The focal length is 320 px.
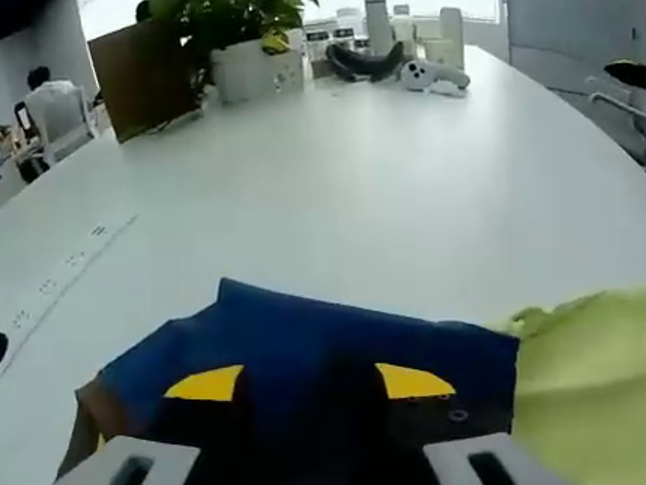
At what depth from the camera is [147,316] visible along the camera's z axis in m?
0.175

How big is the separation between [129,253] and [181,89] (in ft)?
1.765

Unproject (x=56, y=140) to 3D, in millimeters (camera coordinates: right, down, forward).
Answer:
(-1924, -713, 1578)

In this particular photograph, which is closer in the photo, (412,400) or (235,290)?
(412,400)

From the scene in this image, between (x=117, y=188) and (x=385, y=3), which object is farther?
(x=385, y=3)

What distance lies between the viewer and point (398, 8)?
57.3cm

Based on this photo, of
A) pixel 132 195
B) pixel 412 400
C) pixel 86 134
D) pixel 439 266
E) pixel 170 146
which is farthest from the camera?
pixel 86 134

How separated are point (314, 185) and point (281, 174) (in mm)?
44

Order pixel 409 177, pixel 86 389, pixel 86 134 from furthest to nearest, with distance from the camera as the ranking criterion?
pixel 86 134 → pixel 409 177 → pixel 86 389

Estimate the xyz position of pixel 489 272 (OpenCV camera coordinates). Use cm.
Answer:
(9.9, 1.9, 17.0)

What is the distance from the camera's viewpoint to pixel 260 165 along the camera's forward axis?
324mm

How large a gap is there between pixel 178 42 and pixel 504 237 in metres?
0.691

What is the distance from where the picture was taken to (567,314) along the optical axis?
5.09 inches

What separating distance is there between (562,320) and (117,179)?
0.508 m

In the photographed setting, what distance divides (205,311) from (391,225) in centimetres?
13.4

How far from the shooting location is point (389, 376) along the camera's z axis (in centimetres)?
10.0

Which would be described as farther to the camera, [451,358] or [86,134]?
[86,134]

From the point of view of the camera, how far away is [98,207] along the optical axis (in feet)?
1.040

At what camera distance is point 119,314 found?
0.178 metres

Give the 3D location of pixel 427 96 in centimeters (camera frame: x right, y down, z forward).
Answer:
(17.8, -24.3, 47.0)

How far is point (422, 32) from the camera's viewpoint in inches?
63.56

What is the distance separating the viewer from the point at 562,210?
0.201 meters

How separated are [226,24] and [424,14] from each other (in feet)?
5.773
